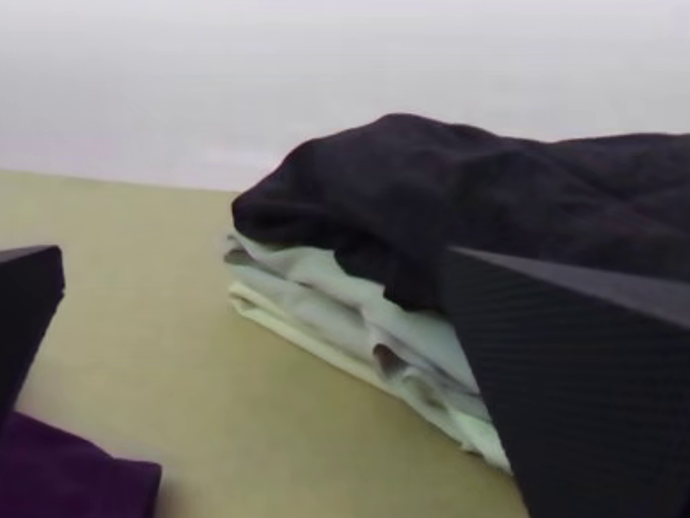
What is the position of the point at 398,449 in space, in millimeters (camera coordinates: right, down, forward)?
(27, 92, 281)

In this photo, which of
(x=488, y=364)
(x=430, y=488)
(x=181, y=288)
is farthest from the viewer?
(x=181, y=288)

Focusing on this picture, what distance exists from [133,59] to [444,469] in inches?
23.61

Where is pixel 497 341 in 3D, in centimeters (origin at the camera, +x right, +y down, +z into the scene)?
(2.4, 1.4, 9.3)

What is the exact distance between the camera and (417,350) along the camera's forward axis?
0.269 metres

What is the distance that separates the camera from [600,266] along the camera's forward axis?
20.4 cm

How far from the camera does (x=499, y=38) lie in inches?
24.10

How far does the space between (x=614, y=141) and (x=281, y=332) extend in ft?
0.707

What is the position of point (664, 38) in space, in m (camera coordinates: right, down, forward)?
(0.368, -0.221, 0.588)

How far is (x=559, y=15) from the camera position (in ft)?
1.947

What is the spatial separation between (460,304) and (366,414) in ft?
0.696

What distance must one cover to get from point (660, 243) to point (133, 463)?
0.761ft

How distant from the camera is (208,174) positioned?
720 mm

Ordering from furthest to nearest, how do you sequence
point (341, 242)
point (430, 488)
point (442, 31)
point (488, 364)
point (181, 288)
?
1. point (442, 31)
2. point (181, 288)
3. point (341, 242)
4. point (430, 488)
5. point (488, 364)

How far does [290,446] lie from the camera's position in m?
0.282

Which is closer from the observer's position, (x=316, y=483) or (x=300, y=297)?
(x=316, y=483)

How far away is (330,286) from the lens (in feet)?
1.040

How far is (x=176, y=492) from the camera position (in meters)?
0.248

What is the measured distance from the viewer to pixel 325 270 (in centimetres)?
32.2

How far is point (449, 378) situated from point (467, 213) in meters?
0.073

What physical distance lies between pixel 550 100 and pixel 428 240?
0.445m

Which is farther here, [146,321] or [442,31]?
[442,31]

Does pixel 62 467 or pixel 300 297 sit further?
pixel 300 297
